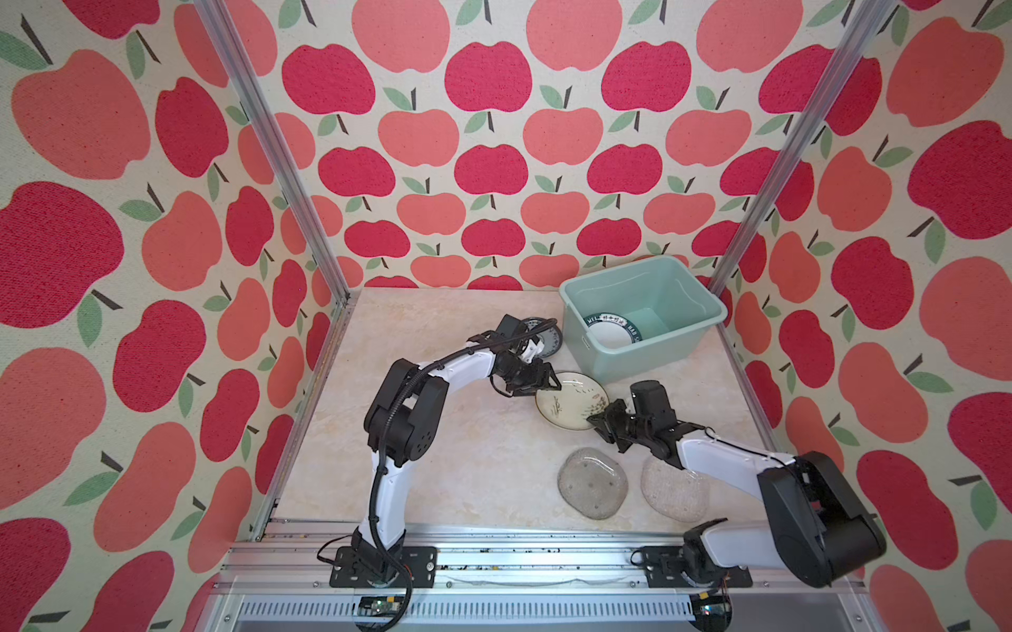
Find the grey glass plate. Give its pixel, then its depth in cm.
(592, 483), 86.7 cm
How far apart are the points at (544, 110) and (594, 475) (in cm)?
83.6
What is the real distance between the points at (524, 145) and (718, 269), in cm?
70.8
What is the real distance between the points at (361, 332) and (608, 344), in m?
0.722
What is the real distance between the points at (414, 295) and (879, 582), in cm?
126.8
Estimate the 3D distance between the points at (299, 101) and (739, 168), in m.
1.041
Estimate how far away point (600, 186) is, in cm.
101.1
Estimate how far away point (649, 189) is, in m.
1.017
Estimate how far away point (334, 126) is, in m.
0.881
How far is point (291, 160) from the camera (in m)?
0.935
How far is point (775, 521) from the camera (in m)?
0.465
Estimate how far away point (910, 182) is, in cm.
65.2
